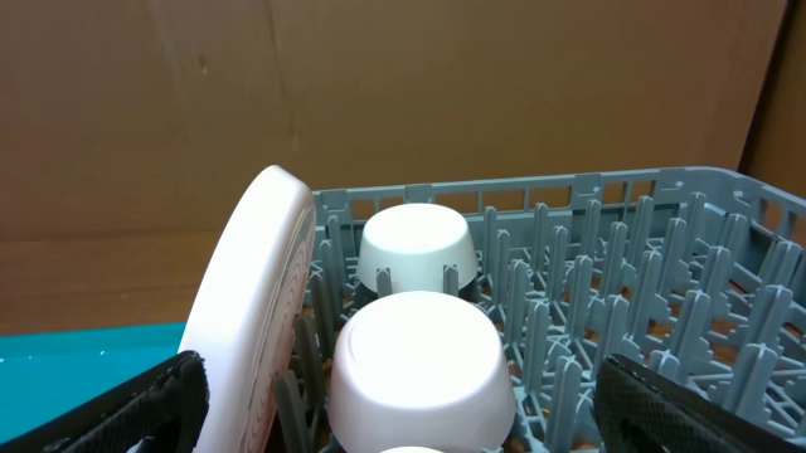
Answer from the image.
> Estimate the distance from the fingertips to the bowl at (x=421, y=388).
Looks like 12.4 centimeters.
